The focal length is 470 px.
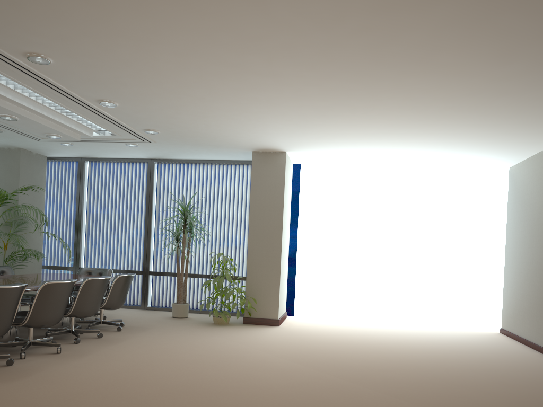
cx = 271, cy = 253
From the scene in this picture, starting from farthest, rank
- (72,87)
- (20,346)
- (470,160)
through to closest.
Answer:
(470,160)
(20,346)
(72,87)

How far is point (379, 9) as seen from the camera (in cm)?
330

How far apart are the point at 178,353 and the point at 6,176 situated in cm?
575

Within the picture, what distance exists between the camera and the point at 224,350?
236 inches

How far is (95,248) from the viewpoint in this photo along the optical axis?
9.74 m

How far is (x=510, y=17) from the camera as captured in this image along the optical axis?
3.33 metres

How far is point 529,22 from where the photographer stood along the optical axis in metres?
3.38

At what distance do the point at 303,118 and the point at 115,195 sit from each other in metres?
5.14

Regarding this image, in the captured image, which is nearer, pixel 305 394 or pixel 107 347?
pixel 305 394

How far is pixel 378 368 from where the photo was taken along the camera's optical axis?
5.42m

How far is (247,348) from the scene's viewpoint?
6.15 metres

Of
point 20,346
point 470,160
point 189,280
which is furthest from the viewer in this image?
point 189,280

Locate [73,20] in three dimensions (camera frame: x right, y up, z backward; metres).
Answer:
(-1.56, 1.84, -3.68)

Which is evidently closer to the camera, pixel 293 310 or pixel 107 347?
pixel 107 347

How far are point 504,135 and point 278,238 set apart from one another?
377cm

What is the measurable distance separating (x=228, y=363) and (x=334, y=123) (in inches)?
133

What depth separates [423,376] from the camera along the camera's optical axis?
515cm

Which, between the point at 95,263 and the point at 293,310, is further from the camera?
the point at 293,310

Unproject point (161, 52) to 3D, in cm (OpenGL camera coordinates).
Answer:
(-99, 181, -421)

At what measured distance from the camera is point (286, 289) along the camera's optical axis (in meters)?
9.07

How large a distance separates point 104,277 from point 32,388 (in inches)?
88.9

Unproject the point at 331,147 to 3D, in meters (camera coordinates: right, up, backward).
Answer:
(0.97, 1.73, -7.61)

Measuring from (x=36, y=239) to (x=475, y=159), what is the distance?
8506 mm
